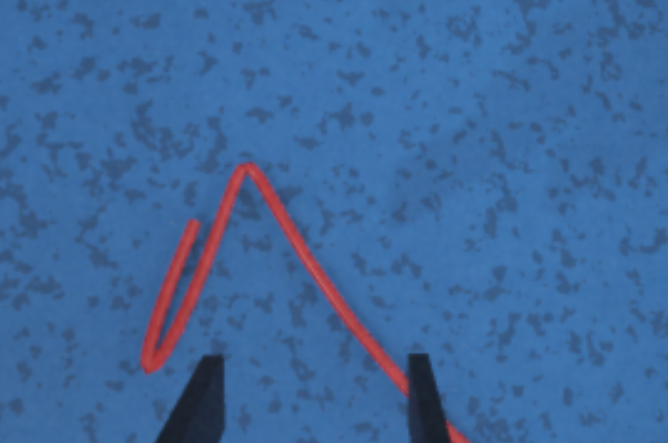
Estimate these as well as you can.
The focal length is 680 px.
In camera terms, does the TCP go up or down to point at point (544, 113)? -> up
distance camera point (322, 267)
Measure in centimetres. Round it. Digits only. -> 26
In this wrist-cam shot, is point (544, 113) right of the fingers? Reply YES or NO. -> YES
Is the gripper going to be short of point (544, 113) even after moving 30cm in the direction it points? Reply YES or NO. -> NO
